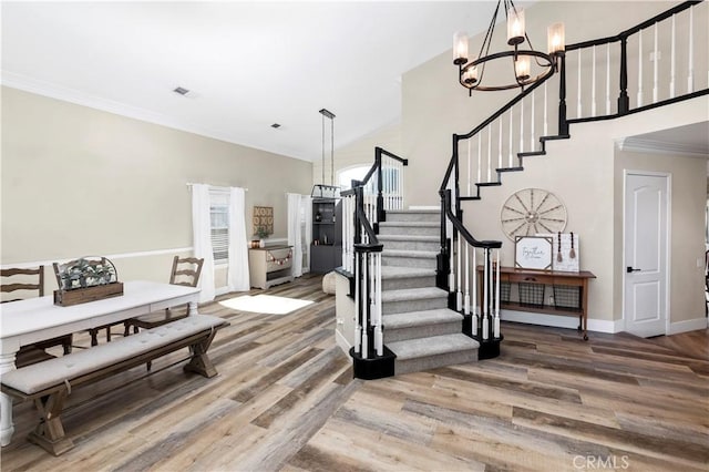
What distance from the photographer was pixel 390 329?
11.1 feet

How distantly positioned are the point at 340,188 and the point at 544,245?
5.54m

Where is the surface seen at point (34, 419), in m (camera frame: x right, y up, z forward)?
(-2.40, -1.38, 2.55)

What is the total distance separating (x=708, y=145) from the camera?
4262 millimetres

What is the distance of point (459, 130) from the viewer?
5848mm

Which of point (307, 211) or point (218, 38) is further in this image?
point (307, 211)

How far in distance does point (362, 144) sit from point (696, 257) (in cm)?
670

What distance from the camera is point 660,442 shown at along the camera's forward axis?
2.13 metres

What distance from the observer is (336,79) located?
5.44m

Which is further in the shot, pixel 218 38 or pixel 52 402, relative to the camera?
pixel 218 38

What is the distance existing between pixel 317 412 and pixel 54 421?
1.70 m

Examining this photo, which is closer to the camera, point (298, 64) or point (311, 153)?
point (298, 64)

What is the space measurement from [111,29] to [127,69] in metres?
0.70

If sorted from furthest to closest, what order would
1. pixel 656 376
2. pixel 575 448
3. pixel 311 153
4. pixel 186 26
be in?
pixel 311 153 → pixel 186 26 → pixel 656 376 → pixel 575 448

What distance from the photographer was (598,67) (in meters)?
4.53

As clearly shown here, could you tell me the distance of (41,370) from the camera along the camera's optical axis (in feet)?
7.16

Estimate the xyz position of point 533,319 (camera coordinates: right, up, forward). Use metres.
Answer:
(2.39, -1.12, 4.54)

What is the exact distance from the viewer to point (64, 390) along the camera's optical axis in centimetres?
215

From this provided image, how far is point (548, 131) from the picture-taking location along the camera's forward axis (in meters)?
4.78

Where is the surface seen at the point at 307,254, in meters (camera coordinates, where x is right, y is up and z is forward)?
(-1.24, -0.48, 8.98)

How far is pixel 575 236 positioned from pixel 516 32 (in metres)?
2.86

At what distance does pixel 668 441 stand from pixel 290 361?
295cm

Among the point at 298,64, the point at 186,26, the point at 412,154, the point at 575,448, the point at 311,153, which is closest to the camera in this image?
the point at 575,448
